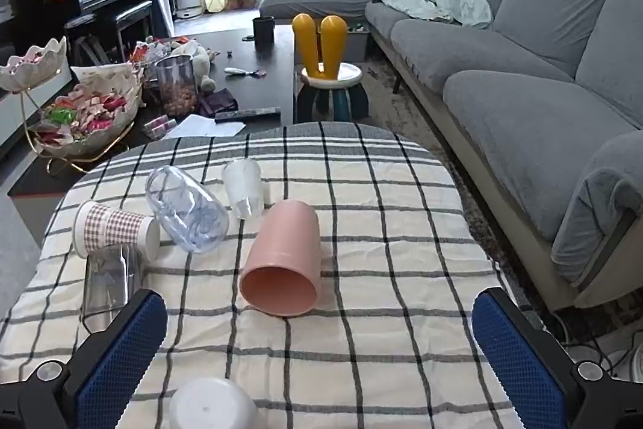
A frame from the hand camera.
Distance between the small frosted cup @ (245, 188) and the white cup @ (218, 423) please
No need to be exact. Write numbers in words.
eleven inches
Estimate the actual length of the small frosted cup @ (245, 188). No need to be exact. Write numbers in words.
three inches
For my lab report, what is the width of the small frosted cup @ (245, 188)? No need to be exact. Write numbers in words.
two inches
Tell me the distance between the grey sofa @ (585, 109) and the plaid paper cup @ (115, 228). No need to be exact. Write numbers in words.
forty-seven inches
